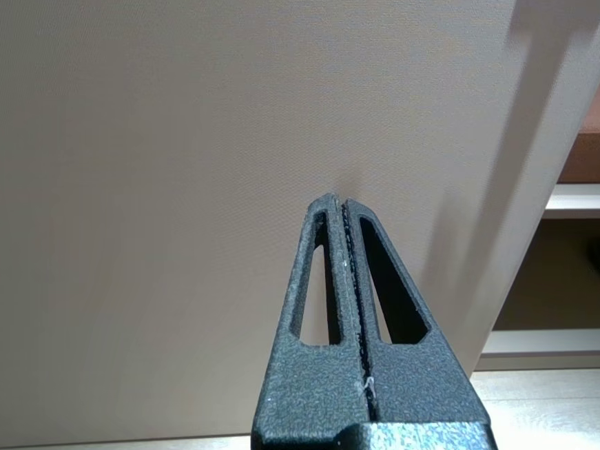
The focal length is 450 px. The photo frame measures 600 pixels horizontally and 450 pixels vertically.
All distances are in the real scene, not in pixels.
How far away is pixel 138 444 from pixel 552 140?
0.806 m

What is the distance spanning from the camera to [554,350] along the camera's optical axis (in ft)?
2.762

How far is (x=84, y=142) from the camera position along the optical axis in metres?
0.415

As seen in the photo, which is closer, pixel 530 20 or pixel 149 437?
pixel 530 20

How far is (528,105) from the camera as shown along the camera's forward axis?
0.402 m

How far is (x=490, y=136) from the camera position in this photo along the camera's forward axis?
0.422 meters

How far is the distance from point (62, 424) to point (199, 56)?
70.7 cm

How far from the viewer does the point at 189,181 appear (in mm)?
446

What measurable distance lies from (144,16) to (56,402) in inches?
25.31

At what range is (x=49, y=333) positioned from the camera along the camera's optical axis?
23.52 inches

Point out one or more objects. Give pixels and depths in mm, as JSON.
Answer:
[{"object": "plain beige door", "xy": [134, 147], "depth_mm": 420}]

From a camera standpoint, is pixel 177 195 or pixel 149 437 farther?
pixel 149 437

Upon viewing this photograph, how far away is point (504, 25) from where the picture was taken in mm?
356

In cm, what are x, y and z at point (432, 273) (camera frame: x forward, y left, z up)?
(54.2, -15.9, -5.9)

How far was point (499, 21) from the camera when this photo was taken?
1.163ft

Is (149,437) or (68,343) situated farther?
(149,437)

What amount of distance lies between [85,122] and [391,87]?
0.273 meters

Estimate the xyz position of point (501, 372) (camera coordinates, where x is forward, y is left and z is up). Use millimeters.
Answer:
(866, -390, -286)
